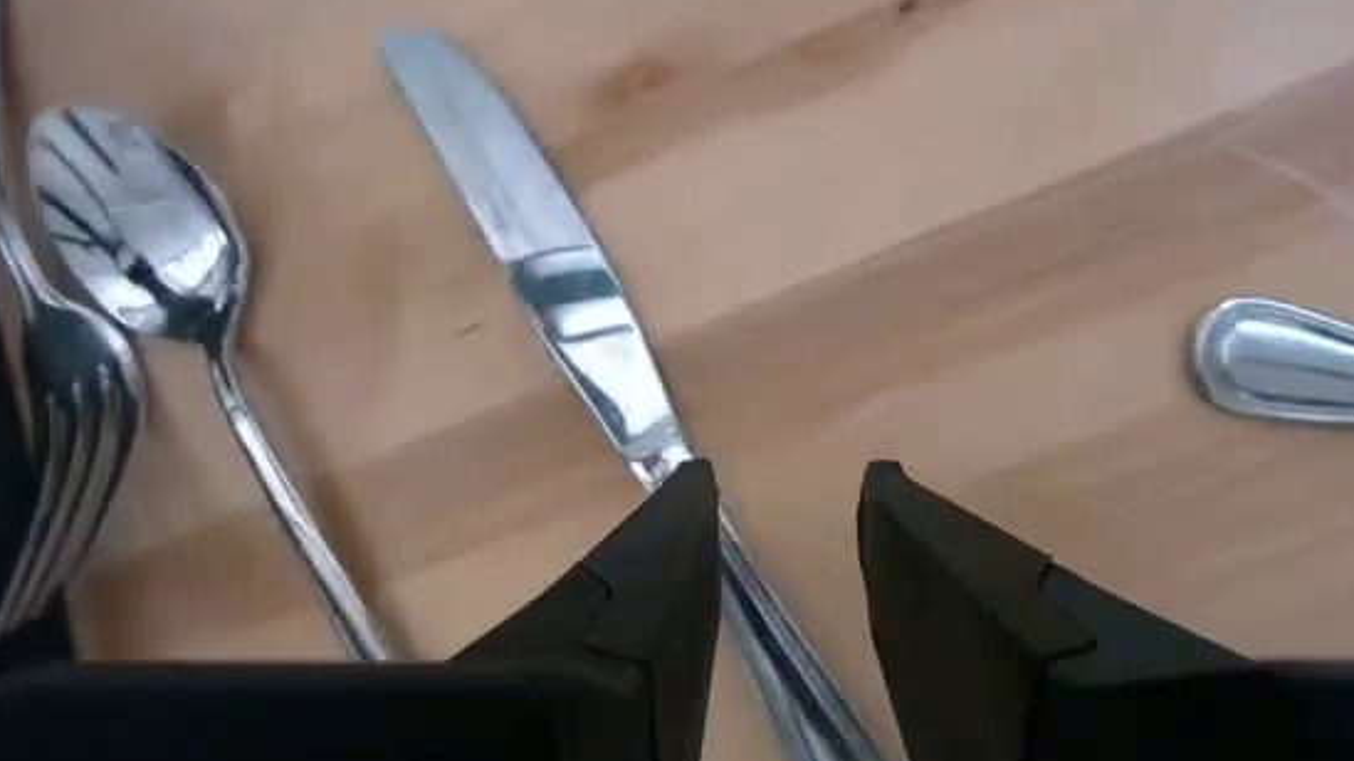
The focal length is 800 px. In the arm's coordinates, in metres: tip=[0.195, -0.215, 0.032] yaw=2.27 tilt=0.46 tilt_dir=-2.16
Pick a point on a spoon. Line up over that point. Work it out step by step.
Spoon: at (154, 250)
Going straight down, the gripper lands at: (794, 482)
Gap right in the picture: about -0.133 m
Gap up in the picture: about 0.047 m
Picture right, in the arm's axes = (cos(yaw), sin(yaw)) = (cos(2.27), sin(2.27)) = (-0.644, 0.765)
Picture up, in the arm's axes = (-sin(yaw), cos(yaw)) = (-0.765, -0.644)
Move = gap right * picture right + gap up * picture up = -0.133 * (-0.644, 0.765) + 0.047 * (-0.765, -0.644) = (0.050, -0.132) m
New position = tip + move = (0.195, -0.215) + (0.050, -0.132) = (0.245, -0.347) m
Length of the move = sqrt(0.050^2 + (-0.132)^2) = 0.141 m
Lined up already (within 0.02 m)? 0.141 >= 0.02, so no
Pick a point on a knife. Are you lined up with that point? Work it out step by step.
Knife: at (559, 312)
Going straight down, the gripper lands at: (794, 482)
Gap right in the picture: about -0.046 m
Gap up in the picture: about 0.034 m
Picture right, in the arm's axes = (cos(yaw), sin(yaw)) = (cos(2.27), sin(2.27)) = (-0.644, 0.765)
Picture up, in the arm's axes = (-sin(yaw), cos(yaw)) = (-0.765, -0.644)
Move = gap right * picture right + gap up * picture up = -0.046 * (-0.644, 0.765) + 0.034 * (-0.765, -0.644) = (0.004, -0.057) m
New position = tip + move = (0.195, -0.215) + (0.004, -0.057) = (0.199, -0.272) m
Length of the move = sqrt(0.004^2 + (-0.057)^2) = 0.057 m
Lined up (within 0.02 m)? 0.057 >= 0.02, so no
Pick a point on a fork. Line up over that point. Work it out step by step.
Fork: at (65, 465)
Going straight down, the gripper lands at: (794, 482)
Gap right in the picture: about -0.151 m
Gap up in the picture: about 0.003 m
Picture right, in the arm's axes = (cos(yaw), sin(yaw)) = (cos(2.27), sin(2.27)) = (-0.644, 0.765)
Picture up, in the arm's axes = (-sin(yaw), cos(yaw)) = (-0.765, -0.644)
Move = gap right * picture right + gap up * picture up = -0.151 * (-0.644, 0.765) + 0.003 * (-0.765, -0.644) = (0.095, -0.117) m
New position = tip + move = (0.195, -0.215) + (0.095, -0.117) = (0.290, -0.332) m
Length of the move = sqrt(0.095^2 + (-0.117)^2) = 0.151 m
Lined up already (within 0.02 m)? 0.151 >= 0.02, so no
